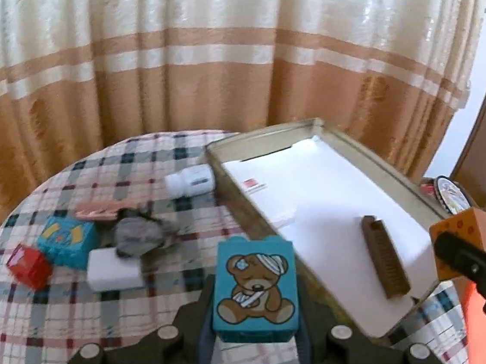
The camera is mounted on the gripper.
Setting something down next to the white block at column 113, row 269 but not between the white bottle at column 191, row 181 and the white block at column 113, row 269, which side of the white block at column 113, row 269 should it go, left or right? Left
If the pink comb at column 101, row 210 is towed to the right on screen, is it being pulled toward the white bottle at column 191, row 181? Yes
